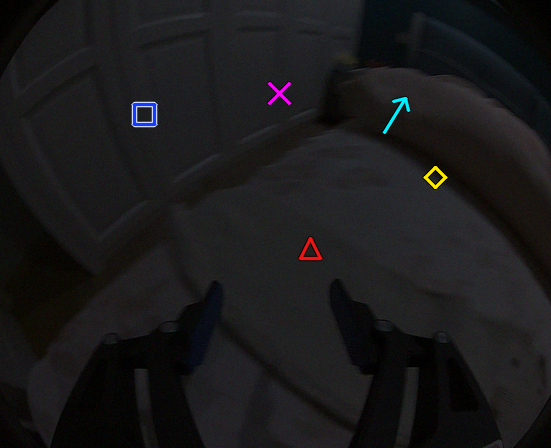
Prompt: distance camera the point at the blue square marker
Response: 54.7 centimeters

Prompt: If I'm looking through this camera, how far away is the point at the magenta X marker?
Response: 96.1 centimeters

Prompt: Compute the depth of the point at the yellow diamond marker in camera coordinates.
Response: 32.7 centimeters

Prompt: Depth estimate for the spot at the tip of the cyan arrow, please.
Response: 33.5 centimeters

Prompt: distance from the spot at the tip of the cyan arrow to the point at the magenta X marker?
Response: 81.1 centimeters

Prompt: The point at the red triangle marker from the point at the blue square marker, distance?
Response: 72.5 centimeters

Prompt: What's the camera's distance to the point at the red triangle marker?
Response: 21.5 centimeters

